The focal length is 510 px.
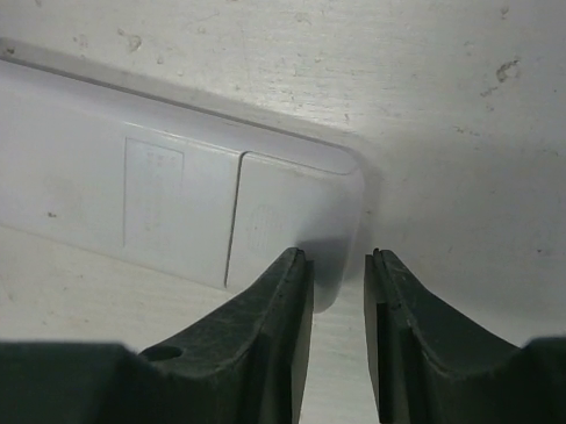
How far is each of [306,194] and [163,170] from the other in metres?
0.043

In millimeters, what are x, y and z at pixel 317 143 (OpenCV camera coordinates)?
(10, -20, 148)

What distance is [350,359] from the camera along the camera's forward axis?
18.4cm

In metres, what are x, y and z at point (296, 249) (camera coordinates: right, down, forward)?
(0.004, 0.010, 0.141)

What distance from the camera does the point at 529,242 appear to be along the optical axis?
144mm

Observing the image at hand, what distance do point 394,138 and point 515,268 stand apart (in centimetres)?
5.5

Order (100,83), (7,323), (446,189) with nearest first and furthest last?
1. (446,189)
2. (100,83)
3. (7,323)

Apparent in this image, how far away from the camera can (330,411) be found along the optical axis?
19.8 centimetres

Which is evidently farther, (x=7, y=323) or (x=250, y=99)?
(x=7, y=323)

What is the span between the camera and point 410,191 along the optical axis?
0.489 feet

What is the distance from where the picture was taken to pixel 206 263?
0.161 meters

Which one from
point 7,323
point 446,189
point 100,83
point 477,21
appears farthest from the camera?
point 7,323

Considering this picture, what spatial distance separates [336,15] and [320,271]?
7.3cm

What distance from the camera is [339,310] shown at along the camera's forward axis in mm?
176

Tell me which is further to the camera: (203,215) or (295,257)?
(203,215)

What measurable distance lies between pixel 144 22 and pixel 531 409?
0.494 feet

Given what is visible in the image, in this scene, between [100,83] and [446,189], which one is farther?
[100,83]

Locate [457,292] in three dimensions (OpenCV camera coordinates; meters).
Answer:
(0.056, 0.026, 0.158)

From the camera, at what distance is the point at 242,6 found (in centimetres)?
14.2

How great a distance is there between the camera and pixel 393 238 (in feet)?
0.517

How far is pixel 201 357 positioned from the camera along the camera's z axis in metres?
0.073

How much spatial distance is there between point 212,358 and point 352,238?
82mm

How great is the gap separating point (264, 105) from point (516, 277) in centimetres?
9.4
